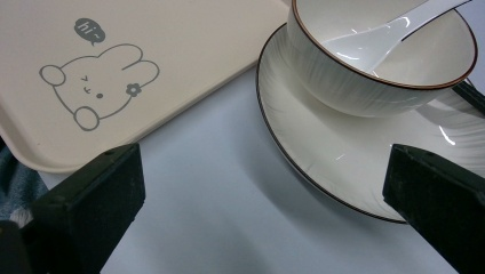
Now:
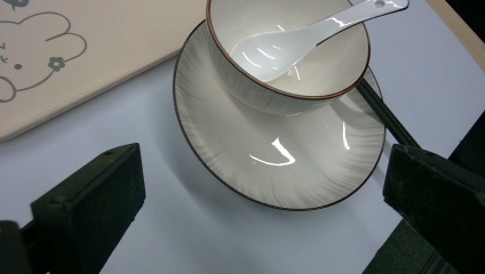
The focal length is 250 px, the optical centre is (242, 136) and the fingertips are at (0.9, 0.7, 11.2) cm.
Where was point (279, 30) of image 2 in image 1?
[354, 33]
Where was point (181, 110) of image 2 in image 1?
[268, 119]
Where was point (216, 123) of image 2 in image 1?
[299, 135]
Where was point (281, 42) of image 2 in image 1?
[359, 44]
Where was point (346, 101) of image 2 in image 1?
[435, 104]
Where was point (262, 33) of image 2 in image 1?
[337, 38]
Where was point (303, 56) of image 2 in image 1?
[387, 54]
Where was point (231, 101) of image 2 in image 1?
[312, 111]
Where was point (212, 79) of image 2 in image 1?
[285, 90]
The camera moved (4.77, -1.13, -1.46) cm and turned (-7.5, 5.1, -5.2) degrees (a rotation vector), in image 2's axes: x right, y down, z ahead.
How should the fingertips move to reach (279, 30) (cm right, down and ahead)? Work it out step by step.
Same point in image 1: (354, 33)
Lens distortion: small
Without the rotation = (354, 33) rotated by (7.5, -5.1, 5.2) degrees = (345, 7)
Disparity in x = 345 - 279 = 66 px
Pixels from centre = 345 - 242 = 103 px
Depth = (focal length × move right - pixels from centre × move ahead) / disparity = (250 × 4.77 - 103 × (-1.46)) / 66 = (1192.5 - (-150.38)) / 66 = 1342.88 / 66 = 20.3 cm
Right of the camera = (x - centre x) × depth / focal length = (279 - 242) × 20.3 / 250 = 3.0 cm
Down from the camera = (y - centre y) × depth / focal length = (30 - 136) × 20.3 / 250 = -8.6 cm
From the fingertips = (right, down, depth) - fingertips = (3.0, -8.6, 20.3) - (0.9, 0.7, 11.2) = (2.1, -9.3, 9.1) cm
Would the fingertips close on that exact spot? no
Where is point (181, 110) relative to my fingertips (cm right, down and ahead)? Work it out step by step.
Same point in image 1: (268, 119)
Lens distortion: small
Without the rotation = (268, 119) rotated by (7.5, -5.1, 5.2) degrees = (249, 87)
Disparity in x = 249 - 181 = 68 px
Pixels from centre = 249 - 242 = 7 px
Depth = (focal length × move right - pixels from centre × move ahead) / disparity = (250 × 4.77 - 7 × (-1.46)) / 68 = (1192.5 - (-10.22)) / 68 = 1202.72 / 68 = 17.7 cm
Right of the camera = (x - centre x) × depth / focal length = (181 - 242) × 17.7 / 250 = -4.3 cm
Down from the camera = (y - centre y) × depth / focal length = (110 - 136) × 17.7 / 250 = -1.8 cm
From the fingertips = (right, down, depth) - fingertips = (-4.3, -1.8, 17.7) - (0.9, 0.7, 11.2) = (-5.2, -2.5, 6.5) cm
Would the fingertips close on that exact spot? no
